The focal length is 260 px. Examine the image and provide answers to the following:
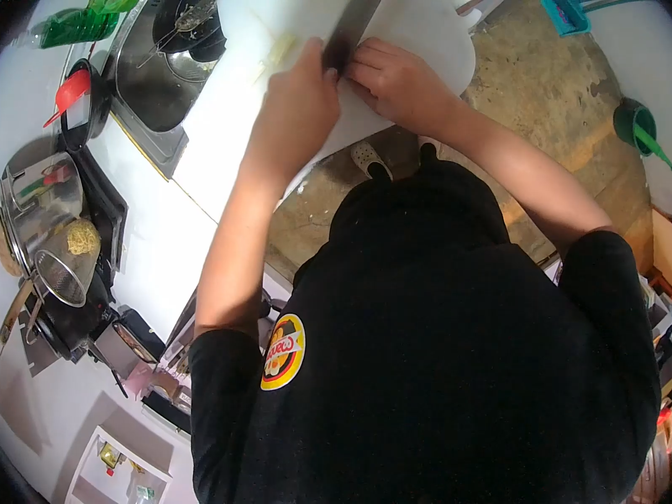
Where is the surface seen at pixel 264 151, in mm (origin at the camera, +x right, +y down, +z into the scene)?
(-57, -79, 189)

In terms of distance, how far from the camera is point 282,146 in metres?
0.187

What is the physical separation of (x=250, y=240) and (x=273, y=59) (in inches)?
8.26

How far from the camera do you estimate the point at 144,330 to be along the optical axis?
24.83 inches

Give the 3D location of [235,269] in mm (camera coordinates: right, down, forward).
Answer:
(-95, 17, 233)

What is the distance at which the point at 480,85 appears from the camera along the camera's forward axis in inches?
32.44

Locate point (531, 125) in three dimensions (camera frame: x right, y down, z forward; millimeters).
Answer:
(902, -595, 841)

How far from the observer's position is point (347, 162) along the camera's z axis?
116.8cm

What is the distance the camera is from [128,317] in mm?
603

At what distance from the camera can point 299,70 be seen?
0.553 feet

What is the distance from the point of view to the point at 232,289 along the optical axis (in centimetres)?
23.8

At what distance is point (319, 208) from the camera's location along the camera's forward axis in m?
1.312

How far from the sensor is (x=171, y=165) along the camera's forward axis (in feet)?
1.131
